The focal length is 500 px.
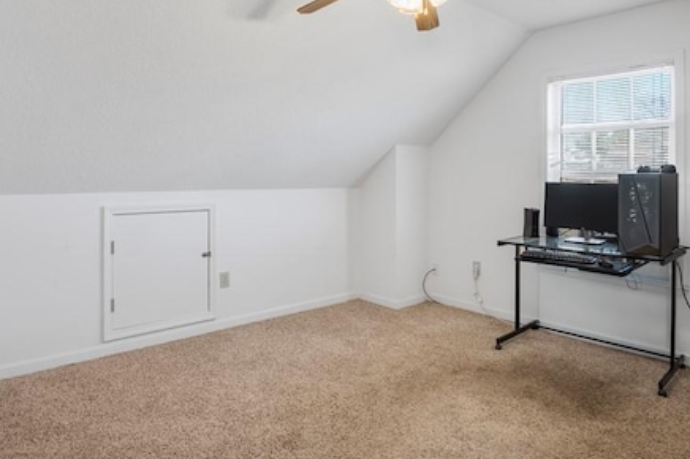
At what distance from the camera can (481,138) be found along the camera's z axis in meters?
4.20

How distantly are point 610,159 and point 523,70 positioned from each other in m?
0.98

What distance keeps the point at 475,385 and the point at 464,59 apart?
91.6 inches

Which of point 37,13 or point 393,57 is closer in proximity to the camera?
point 37,13

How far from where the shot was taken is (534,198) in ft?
12.8

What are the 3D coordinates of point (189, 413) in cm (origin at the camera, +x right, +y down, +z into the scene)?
(-79, 93, 259)

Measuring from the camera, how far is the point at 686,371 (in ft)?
10.1

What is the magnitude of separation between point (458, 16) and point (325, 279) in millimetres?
2525

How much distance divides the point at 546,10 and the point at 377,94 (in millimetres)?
1298

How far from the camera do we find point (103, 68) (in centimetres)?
254

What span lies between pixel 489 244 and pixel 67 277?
317cm

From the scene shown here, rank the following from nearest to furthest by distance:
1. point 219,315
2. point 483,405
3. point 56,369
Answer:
point 483,405 → point 56,369 → point 219,315

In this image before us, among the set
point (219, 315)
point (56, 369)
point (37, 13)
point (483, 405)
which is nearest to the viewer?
point (37, 13)

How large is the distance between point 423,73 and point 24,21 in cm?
250

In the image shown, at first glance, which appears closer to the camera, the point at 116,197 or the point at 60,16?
the point at 60,16

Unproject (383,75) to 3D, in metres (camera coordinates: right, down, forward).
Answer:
(0.28, -1.10, 3.47)

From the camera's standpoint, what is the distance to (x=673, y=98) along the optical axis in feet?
10.3

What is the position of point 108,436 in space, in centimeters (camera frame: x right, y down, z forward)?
(-109, 95, 238)

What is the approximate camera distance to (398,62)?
3.41 metres

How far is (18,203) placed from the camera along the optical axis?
301cm

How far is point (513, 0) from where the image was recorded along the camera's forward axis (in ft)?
10.4

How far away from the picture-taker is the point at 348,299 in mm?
4785

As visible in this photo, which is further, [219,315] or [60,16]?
[219,315]
